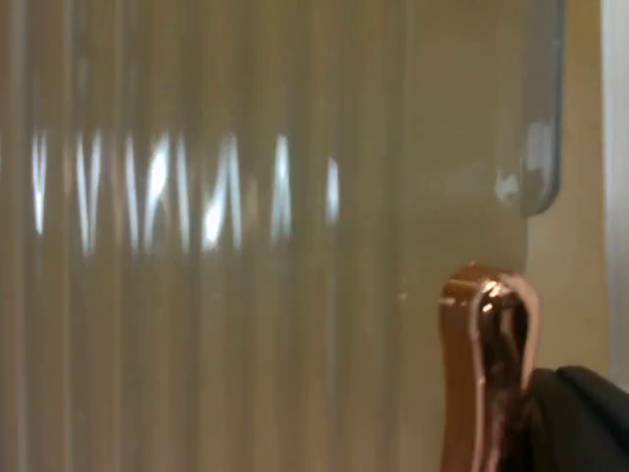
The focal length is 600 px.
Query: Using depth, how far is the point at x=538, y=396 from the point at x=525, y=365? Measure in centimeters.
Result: Just about 0.8 cm.
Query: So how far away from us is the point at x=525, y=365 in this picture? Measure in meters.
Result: It's about 0.113 m away.
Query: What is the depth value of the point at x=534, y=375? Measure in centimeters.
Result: Looks like 11.4 cm.
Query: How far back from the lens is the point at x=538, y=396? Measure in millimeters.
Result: Maybe 106 mm.
